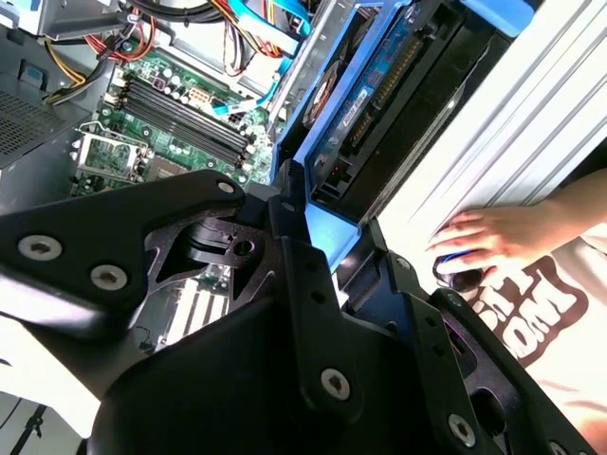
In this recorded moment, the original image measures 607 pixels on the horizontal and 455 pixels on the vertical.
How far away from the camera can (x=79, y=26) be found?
260 millimetres

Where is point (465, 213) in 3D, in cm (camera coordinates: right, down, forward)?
(20.7, -1.5, 47.6)

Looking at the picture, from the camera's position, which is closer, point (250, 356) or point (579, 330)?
point (250, 356)

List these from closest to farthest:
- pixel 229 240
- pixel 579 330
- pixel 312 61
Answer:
pixel 229 240 → pixel 312 61 → pixel 579 330

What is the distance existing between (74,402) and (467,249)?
469 millimetres

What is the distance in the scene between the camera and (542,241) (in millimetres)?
454

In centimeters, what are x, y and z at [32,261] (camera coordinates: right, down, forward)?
(-4.5, 0.6, 6.2)

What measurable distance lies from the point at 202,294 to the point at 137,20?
319mm

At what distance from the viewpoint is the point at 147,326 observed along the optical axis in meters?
0.403

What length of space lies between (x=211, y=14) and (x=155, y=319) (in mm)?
314

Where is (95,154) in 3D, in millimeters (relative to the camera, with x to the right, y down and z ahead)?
(-227, -78, 408)

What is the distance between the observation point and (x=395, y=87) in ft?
0.406

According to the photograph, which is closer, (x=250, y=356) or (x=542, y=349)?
(x=250, y=356)

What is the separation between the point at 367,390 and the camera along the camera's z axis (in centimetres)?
7.5

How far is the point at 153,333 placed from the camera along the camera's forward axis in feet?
1.319

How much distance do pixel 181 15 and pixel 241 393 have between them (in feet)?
1.072

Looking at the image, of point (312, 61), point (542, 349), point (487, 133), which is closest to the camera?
point (312, 61)

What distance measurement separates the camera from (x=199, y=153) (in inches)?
16.29

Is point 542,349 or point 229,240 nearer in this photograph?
point 229,240

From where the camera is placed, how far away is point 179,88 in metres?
0.374

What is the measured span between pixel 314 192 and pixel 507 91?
0.373 m

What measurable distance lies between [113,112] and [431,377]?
412 millimetres

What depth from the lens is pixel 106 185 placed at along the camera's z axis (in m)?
0.431
